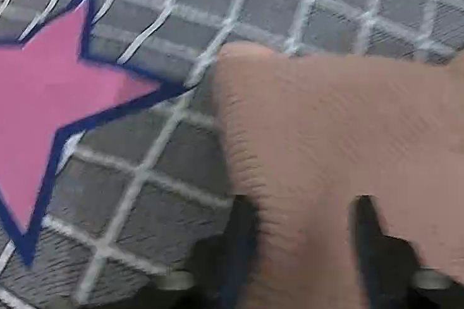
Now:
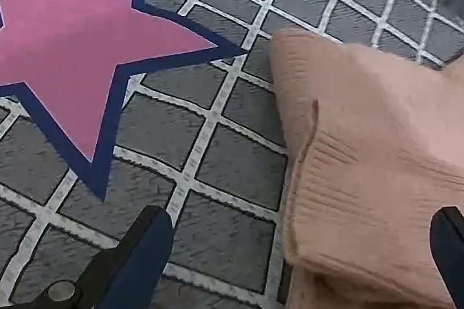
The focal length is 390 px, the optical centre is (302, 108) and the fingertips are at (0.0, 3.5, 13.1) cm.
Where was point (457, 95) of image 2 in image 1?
out of view
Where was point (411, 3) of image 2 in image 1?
out of view
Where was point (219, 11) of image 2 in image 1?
[169, 45]
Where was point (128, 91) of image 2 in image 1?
[65, 155]
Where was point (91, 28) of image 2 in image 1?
[39, 91]
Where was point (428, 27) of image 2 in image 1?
[429, 13]
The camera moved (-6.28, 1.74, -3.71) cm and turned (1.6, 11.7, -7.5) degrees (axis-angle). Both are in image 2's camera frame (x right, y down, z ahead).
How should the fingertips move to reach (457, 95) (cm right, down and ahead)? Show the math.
Same point in image 1: out of view, so can't triangulate
Depth by eye ~ 26.3 cm
Right of the camera ~ 11.1 cm
Down from the camera ~ -1.0 cm
Offset = (right, down, depth) - fingertips = (11.1, -1.0, 26.3) - (0.0, 3.5, 13.1) = (11.1, -4.5, 13.2) cm
Is that point where the fingertips would close? no
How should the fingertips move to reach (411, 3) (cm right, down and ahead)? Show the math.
Same point in image 1: out of view, so can't triangulate
Depth by eye ~ 31.2 cm
Right of the camera ~ 9.2 cm
Down from the camera ~ -8.9 cm
Offset = (right, down, depth) - fingertips = (9.2, -8.9, 31.2) - (0.0, 3.5, 13.1) = (9.2, -12.4, 18.1) cm
Is that point where the fingertips would close? no
